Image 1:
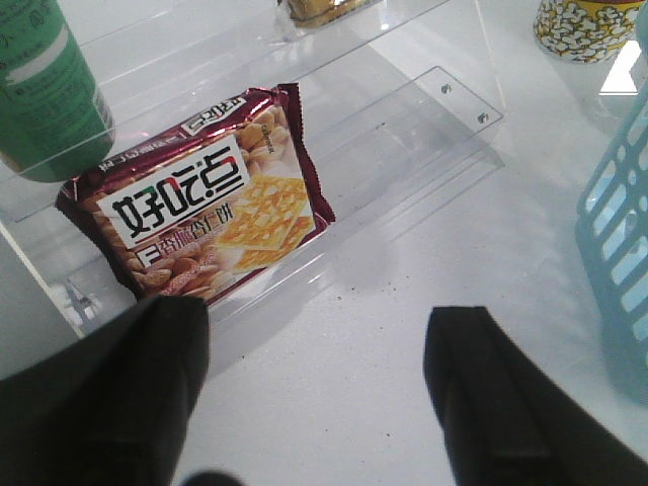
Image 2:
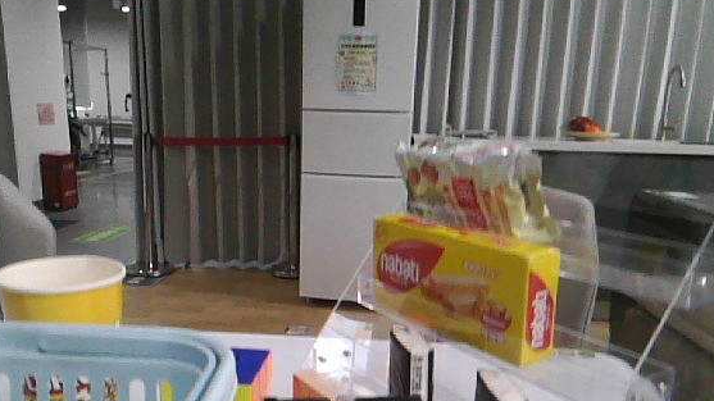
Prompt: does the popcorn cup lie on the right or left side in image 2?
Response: left

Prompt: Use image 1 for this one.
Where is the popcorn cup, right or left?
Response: right

